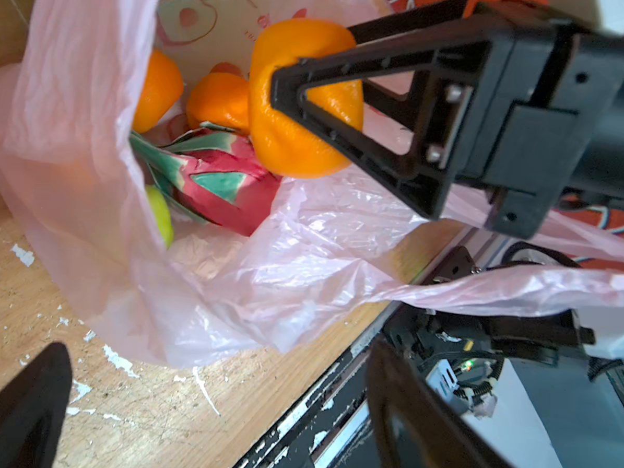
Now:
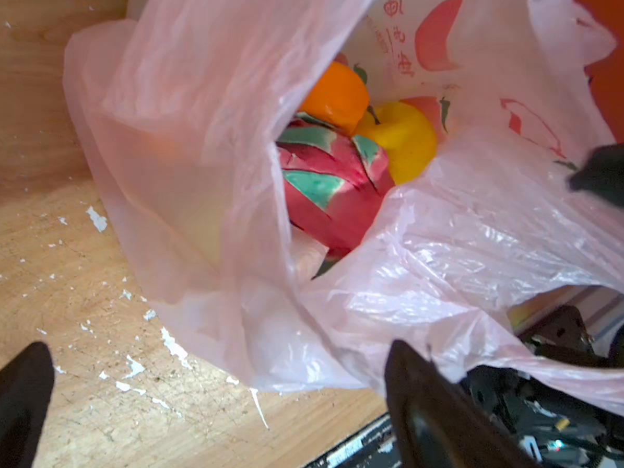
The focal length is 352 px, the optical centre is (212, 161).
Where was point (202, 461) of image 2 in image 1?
[160, 461]
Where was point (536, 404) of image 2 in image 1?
[443, 334]
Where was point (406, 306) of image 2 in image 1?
[302, 270]
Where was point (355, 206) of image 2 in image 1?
[259, 195]
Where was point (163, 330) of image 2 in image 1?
[105, 347]
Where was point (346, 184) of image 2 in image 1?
[248, 178]
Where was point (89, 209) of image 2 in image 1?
[14, 247]
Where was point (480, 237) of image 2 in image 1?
[355, 200]
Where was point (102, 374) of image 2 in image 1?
hidden
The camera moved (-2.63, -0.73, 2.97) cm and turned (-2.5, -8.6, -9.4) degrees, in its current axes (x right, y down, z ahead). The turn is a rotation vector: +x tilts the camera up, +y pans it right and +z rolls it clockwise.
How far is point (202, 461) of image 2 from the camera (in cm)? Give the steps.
Same point in image 1: (160, 461)
Lens distortion: small, but non-square pixels can throw off triangulation
Depth ≈ 26.9 cm
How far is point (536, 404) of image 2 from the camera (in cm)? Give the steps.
Same point in image 1: (443, 334)
Lens distortion: small, but non-square pixels can throw off triangulation
Depth ≈ 37.1 cm
